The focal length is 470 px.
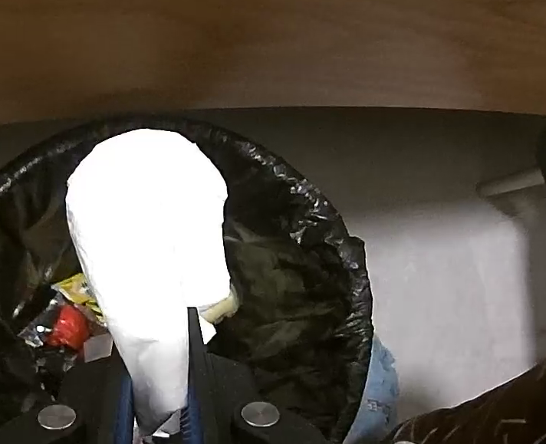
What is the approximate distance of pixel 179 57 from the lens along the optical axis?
0.797 ft

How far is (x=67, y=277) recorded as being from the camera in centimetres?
41.0

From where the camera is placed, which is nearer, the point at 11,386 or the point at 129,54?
the point at 129,54

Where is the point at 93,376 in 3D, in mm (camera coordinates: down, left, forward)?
(32, 35, 87)

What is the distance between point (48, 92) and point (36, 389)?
218 mm

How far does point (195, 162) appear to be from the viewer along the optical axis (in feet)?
0.454

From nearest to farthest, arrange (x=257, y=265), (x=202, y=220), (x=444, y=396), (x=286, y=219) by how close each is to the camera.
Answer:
1. (x=202, y=220)
2. (x=286, y=219)
3. (x=257, y=265)
4. (x=444, y=396)

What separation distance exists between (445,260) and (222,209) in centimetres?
63.3

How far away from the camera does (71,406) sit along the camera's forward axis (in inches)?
3.06

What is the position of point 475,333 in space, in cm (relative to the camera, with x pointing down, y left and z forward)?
(17.4, -33.5, 70.2)

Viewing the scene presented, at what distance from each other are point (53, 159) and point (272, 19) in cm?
15.6

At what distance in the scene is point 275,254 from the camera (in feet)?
1.185

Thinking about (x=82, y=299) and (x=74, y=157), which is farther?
(x=82, y=299)

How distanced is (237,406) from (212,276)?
0.054 meters

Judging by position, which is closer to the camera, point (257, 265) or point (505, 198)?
point (257, 265)

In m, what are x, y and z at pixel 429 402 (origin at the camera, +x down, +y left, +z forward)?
(0.260, -0.245, 0.641)

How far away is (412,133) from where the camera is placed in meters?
0.735

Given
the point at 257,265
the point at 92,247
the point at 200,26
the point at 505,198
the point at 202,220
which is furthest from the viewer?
the point at 505,198

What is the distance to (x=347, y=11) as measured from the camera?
0.237 m

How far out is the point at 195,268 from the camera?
12.8cm

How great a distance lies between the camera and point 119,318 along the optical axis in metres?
0.092

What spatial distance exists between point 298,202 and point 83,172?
22.7cm

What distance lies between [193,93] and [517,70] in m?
0.277
